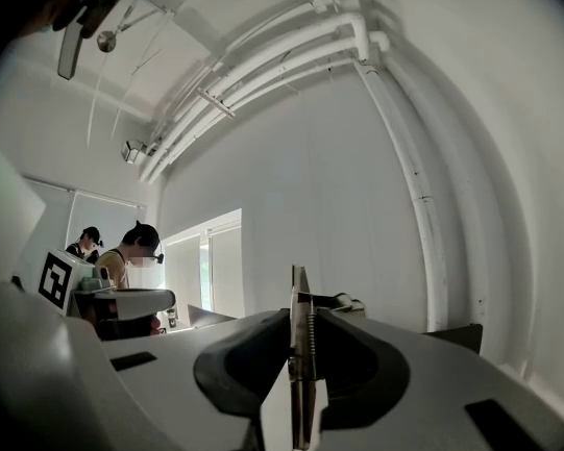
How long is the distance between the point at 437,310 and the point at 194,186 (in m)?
2.087

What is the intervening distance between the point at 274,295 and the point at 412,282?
0.744m

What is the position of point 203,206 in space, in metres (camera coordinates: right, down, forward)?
(-0.732, -0.179, 1.422)

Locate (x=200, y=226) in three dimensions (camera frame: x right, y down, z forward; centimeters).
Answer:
(-76.6, 0.4, 142.5)

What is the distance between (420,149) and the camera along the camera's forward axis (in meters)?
0.532

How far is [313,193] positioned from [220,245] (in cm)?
94.7

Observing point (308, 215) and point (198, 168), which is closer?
point (308, 215)

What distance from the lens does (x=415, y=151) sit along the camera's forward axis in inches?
21.11

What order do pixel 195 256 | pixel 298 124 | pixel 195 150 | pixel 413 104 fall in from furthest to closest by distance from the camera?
pixel 195 150 > pixel 195 256 > pixel 298 124 > pixel 413 104

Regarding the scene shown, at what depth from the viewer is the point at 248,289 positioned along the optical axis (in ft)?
3.299

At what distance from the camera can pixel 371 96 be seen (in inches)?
29.76

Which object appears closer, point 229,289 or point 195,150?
point 229,289

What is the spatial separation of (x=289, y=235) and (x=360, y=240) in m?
0.395

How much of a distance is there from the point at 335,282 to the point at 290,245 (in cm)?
32.4

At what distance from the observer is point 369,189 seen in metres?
0.708

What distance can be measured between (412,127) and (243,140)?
123.6cm

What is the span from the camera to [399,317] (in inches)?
21.03

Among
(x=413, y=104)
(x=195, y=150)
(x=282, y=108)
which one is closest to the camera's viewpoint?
(x=413, y=104)

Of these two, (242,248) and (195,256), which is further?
(195,256)

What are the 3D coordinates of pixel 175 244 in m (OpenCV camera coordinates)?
(-1.367, 0.222, 1.852)

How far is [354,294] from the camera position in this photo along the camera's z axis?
668 mm

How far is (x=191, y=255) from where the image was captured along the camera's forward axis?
1605 mm

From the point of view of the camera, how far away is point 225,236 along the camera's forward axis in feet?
4.407
